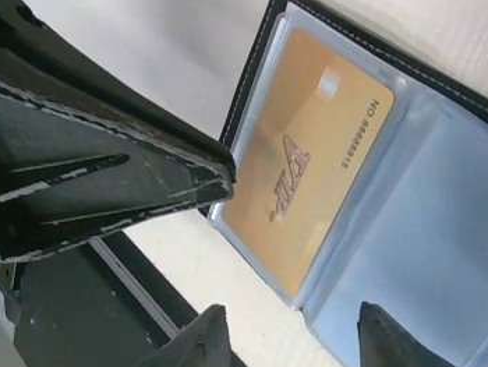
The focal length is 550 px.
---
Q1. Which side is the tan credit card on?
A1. right

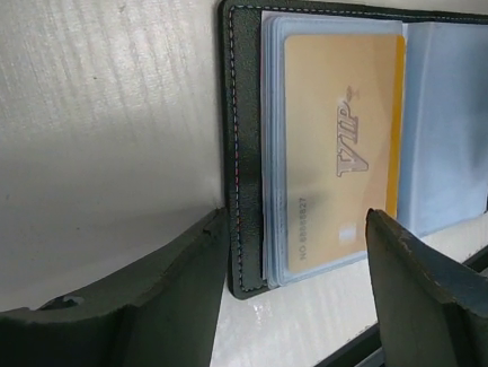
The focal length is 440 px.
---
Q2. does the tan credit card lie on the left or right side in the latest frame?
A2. right

